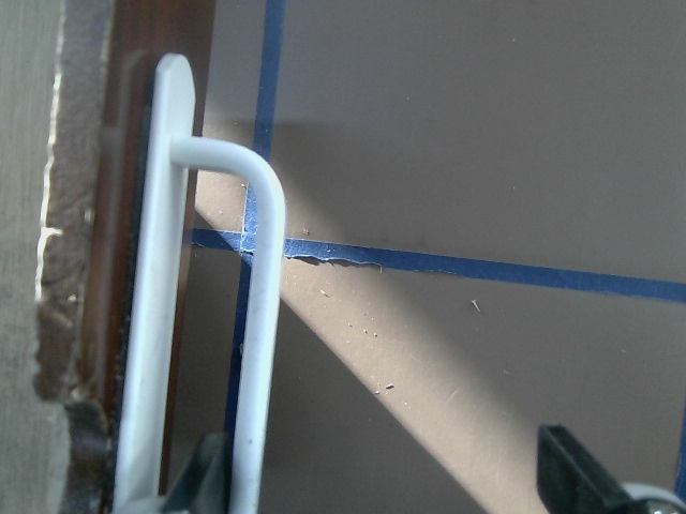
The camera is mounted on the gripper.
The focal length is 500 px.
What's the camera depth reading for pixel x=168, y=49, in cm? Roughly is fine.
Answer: 12cm
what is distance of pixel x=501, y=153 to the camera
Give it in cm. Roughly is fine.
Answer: 26cm
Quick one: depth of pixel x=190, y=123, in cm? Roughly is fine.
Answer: 13cm
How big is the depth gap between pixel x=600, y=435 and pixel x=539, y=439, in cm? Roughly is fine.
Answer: 11cm
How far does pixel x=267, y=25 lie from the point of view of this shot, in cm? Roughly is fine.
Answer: 27cm
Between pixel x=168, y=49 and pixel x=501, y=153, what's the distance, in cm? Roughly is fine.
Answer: 18cm
